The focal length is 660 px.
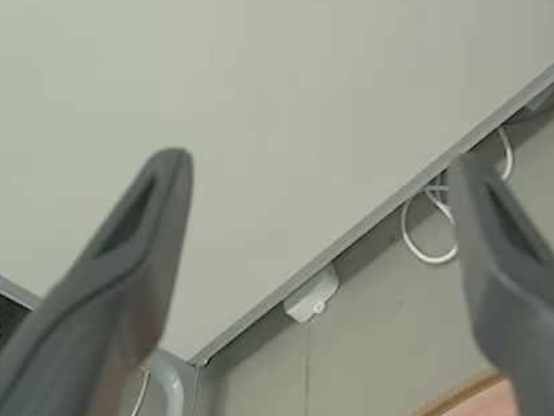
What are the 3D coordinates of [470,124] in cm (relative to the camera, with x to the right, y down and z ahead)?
(24.4, -10.5, 80.4)

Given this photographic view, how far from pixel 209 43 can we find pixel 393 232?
41.0cm

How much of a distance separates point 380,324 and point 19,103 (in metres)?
0.537

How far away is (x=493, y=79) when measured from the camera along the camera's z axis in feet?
2.508

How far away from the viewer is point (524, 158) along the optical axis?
32.68 inches

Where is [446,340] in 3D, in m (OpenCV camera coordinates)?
(0.199, 0.155, 0.774)

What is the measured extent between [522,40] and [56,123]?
570mm

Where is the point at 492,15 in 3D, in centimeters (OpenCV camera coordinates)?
(24.5, -22.0, 71.3)

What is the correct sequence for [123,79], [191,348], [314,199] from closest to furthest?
[123,79] < [314,199] < [191,348]

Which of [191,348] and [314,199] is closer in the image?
[314,199]

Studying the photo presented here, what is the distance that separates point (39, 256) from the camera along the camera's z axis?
0.947 meters

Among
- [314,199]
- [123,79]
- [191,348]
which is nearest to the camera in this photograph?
[123,79]

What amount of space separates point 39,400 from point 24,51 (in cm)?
75.7

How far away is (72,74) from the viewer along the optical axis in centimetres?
76.6

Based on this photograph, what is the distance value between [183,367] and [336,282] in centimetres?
28.3

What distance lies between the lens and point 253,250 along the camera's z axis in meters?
0.937

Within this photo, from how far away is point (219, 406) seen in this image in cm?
110.1

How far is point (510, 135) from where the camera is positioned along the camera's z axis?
869 mm

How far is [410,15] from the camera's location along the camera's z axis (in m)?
0.715

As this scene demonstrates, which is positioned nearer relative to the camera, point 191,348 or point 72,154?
point 72,154

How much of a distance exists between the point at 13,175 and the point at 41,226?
0.088 meters

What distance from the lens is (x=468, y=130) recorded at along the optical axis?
0.809 m
